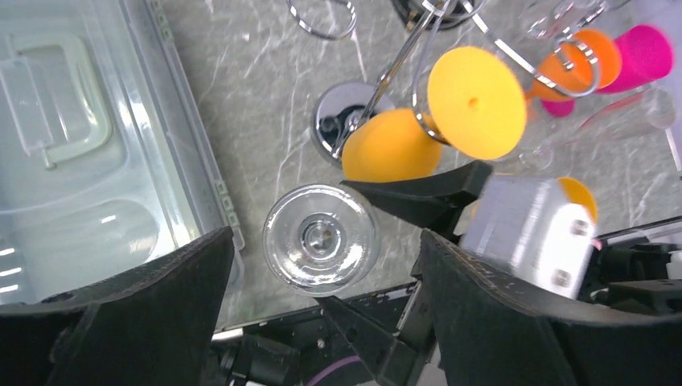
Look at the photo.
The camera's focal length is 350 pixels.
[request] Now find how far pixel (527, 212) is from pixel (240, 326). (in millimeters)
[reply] That's roughly 459 mm.
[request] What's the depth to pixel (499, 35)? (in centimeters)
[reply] About 64.3 cm.
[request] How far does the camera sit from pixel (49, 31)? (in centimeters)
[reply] Depth: 29.8 cm.
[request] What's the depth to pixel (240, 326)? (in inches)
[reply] The camera is 19.2 in from pixel (240, 326).
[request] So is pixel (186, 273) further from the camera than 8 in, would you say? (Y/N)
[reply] N
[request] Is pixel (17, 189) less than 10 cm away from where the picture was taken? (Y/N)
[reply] N
